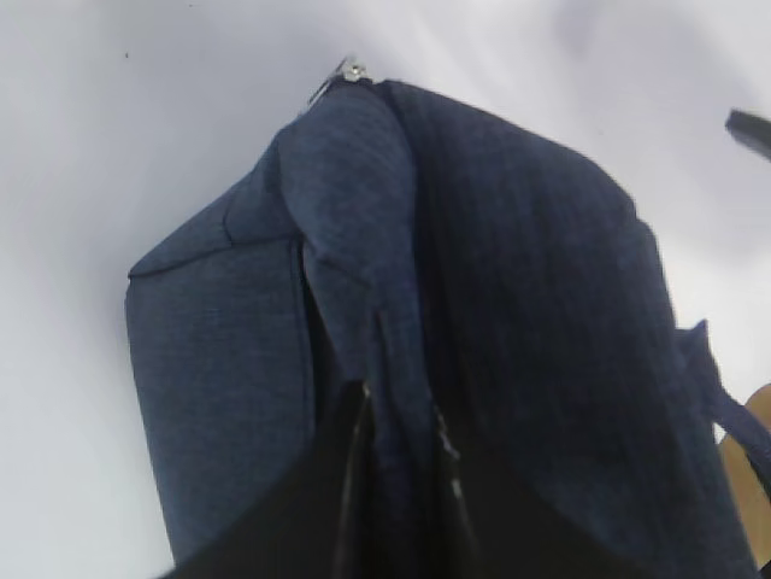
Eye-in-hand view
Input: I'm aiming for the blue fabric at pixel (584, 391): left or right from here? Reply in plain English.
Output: To center on the blue fabric at pixel (584, 391), the arm must translate right.
